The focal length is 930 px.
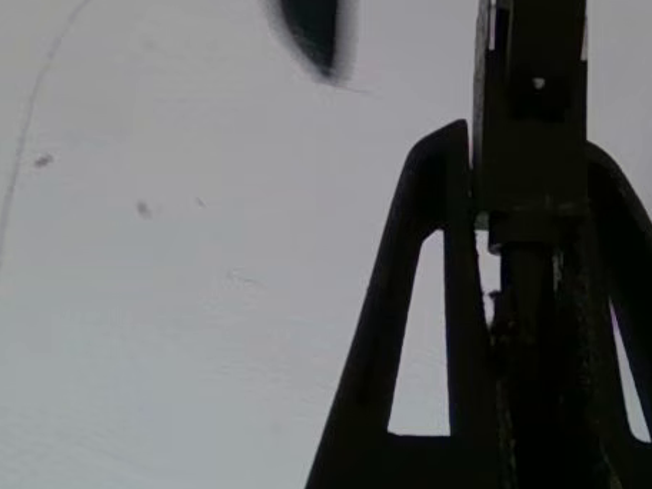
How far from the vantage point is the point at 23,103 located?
1.392 ft

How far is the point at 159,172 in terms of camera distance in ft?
1.43

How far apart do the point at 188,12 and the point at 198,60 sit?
24mm

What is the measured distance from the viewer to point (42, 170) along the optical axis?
425 millimetres

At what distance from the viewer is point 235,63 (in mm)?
445

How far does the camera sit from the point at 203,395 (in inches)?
17.11

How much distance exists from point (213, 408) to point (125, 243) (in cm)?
8.5

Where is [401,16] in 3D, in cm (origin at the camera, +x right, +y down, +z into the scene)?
(3.9, -11.7, 46.4)

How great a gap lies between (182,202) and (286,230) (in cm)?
5.0

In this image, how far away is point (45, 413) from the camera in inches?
16.55

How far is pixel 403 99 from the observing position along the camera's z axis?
462mm

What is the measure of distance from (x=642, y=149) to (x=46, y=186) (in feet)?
1.00

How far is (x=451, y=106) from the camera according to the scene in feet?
1.53

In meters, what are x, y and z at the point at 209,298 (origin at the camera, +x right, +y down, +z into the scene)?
(-0.052, 0.024, 0.437)

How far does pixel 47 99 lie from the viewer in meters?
0.43

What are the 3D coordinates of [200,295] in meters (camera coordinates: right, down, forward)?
(-0.056, 0.022, 0.437)

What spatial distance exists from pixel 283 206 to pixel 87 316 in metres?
0.10
